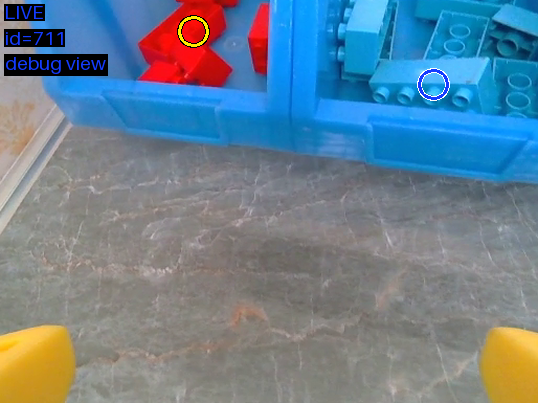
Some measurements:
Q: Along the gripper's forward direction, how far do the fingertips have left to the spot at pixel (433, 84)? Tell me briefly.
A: About 6.2 inches.
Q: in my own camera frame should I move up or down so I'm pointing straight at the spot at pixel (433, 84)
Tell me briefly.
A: Up from the camera's view.
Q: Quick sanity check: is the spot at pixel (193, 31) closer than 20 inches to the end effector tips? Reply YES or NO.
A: YES
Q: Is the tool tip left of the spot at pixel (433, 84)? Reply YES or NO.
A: YES
